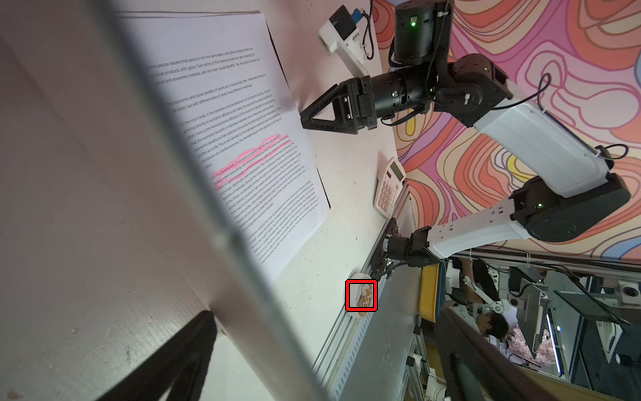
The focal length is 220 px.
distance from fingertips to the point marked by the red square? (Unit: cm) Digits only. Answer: 43.6
